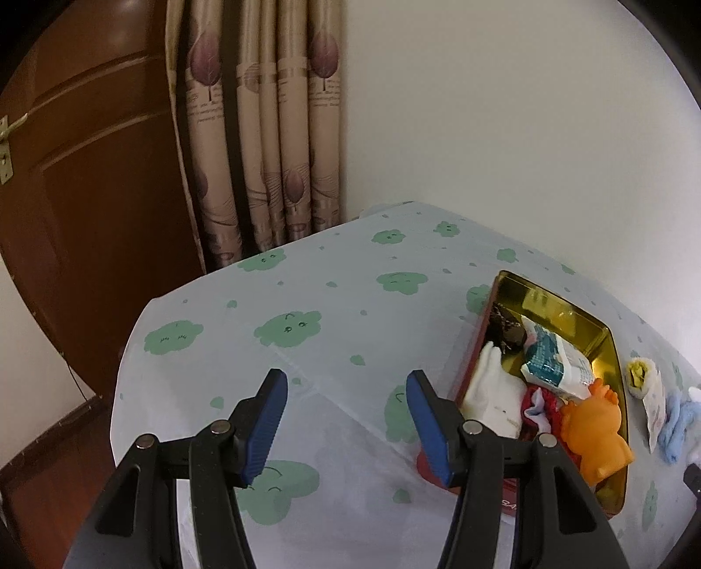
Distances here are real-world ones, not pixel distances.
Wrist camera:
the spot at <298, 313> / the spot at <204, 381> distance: 11.6 centimeters
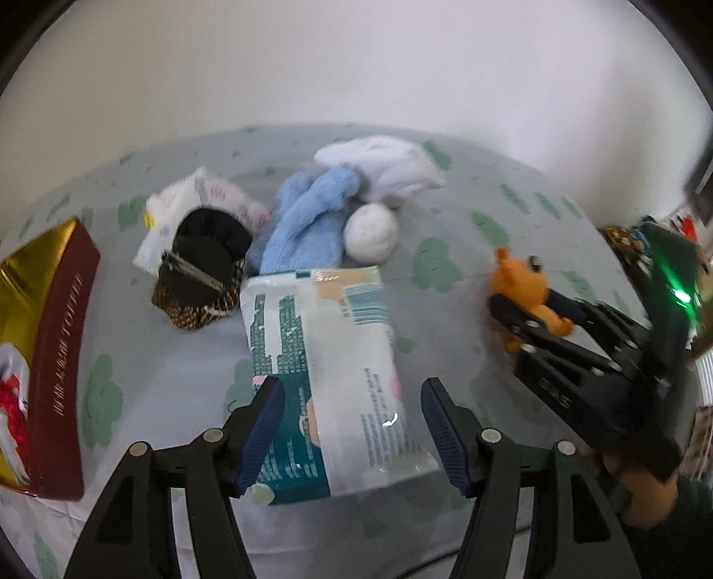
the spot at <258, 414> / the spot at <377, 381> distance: 6.3 centimeters
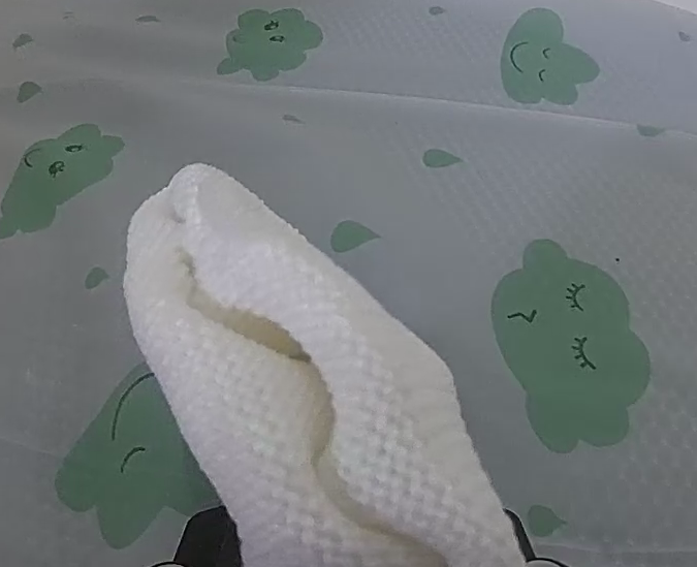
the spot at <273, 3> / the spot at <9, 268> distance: 19.3 centimeters
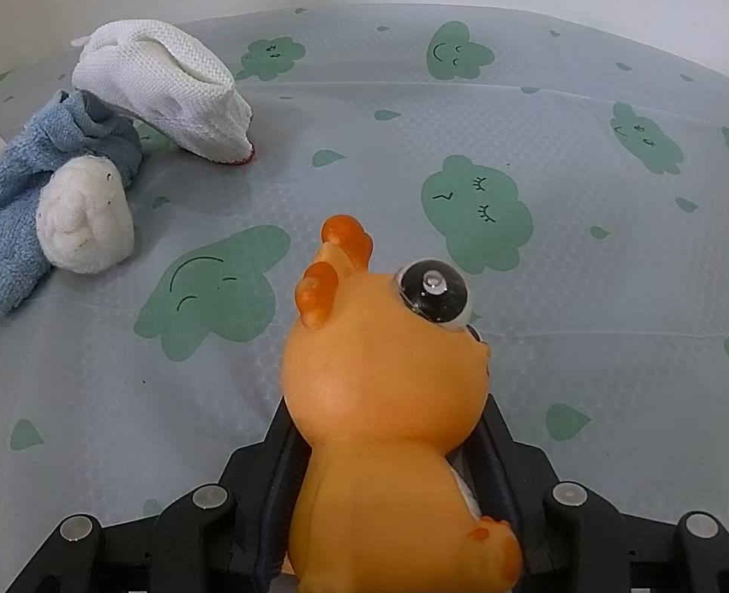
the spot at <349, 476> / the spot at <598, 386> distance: 8.6 centimeters
